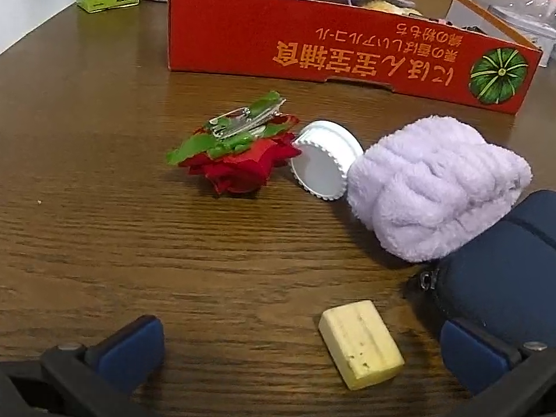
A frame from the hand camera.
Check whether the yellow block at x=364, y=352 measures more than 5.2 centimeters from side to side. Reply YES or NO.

NO

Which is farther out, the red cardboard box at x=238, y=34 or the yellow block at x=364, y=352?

red cardboard box

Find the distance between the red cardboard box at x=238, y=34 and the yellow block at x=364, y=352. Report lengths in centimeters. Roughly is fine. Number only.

26

